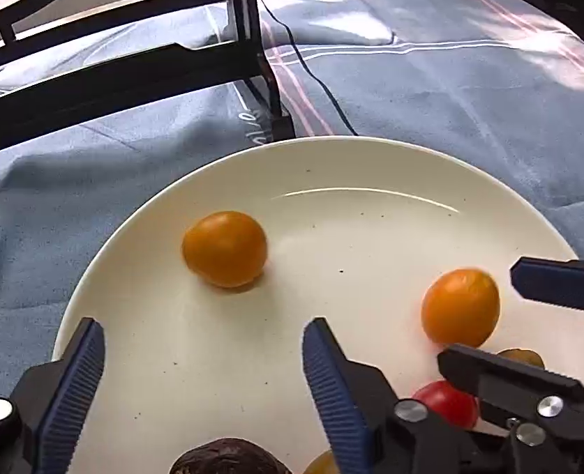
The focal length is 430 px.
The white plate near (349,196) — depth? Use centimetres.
24.4
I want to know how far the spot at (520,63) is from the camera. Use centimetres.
38.5
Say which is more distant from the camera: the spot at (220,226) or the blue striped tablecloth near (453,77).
blue striped tablecloth near (453,77)
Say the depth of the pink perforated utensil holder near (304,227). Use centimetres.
No pink perforated utensil holder visible.
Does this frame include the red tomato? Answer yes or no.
Yes.
